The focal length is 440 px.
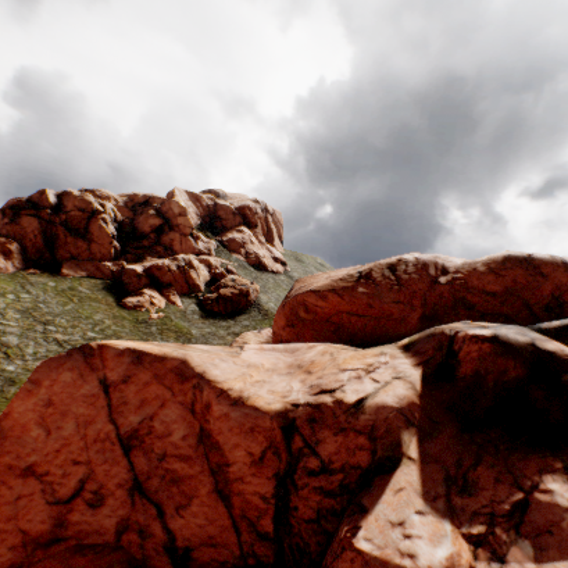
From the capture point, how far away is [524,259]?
2296cm

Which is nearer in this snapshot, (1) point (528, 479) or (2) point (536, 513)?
(2) point (536, 513)

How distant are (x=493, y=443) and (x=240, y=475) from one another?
9475 millimetres

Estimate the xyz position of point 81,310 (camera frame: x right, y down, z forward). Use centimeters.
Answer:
(-2391, 344, 5532)

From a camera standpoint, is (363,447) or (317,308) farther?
(317,308)

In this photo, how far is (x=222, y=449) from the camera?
669 inches

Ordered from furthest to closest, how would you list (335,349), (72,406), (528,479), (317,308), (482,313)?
1. (317,308)
2. (482,313)
3. (335,349)
4. (72,406)
5. (528,479)

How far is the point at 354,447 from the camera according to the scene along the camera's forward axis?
15.6 metres

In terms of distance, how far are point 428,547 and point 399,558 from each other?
100 cm

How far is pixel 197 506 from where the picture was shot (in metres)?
17.2

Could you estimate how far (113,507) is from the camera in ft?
58.9

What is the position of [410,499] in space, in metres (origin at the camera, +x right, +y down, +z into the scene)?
(3.96, 6.74, 13.08)

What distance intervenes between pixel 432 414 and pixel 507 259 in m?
11.1

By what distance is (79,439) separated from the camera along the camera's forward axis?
61.3 ft

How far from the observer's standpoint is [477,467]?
14372 mm

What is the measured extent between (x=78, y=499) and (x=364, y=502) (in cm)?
1178

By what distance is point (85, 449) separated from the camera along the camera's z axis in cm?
1857

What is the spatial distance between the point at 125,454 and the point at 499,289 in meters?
19.5

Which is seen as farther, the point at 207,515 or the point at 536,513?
the point at 207,515

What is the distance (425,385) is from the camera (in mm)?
18252

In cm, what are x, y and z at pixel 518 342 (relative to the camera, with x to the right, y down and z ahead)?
(961, 241, 1721)

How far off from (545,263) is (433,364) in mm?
8865

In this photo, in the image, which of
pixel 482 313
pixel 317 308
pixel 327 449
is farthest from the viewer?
pixel 317 308
